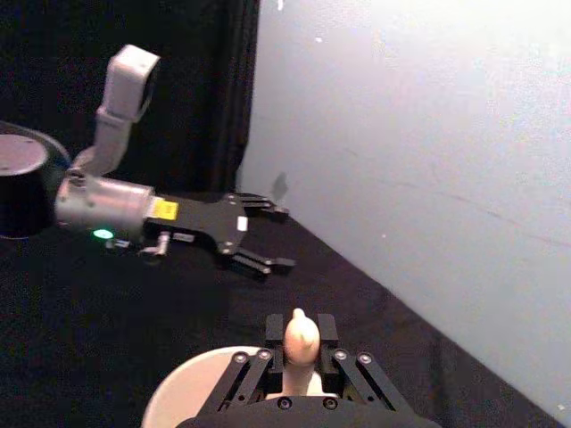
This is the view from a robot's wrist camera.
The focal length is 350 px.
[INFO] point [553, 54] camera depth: 363mm
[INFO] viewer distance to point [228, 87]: 908mm
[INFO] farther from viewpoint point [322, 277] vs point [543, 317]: point [322, 277]
